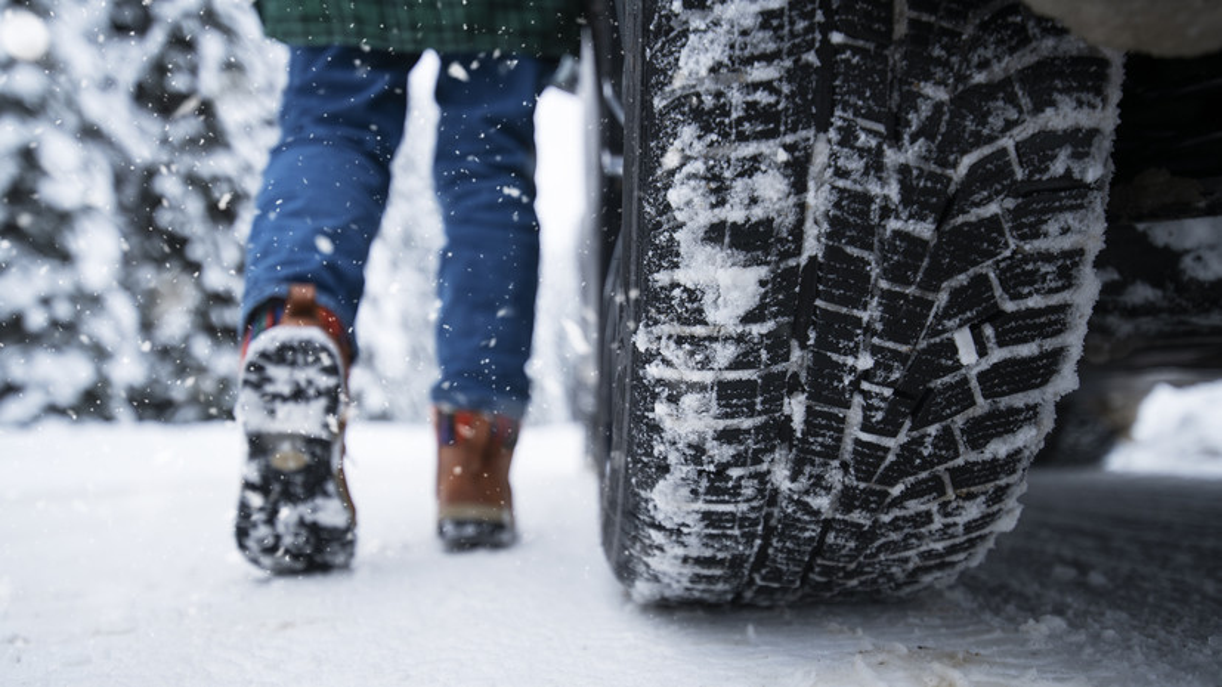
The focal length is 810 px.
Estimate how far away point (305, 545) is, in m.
0.843
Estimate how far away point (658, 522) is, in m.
0.608
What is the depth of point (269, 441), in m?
0.800
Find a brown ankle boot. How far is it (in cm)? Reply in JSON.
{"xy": [475, 479], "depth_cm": 100.9}
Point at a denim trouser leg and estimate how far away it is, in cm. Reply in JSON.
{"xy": [486, 229], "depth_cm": 103.7}
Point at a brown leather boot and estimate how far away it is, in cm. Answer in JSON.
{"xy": [294, 442], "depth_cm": 80.0}
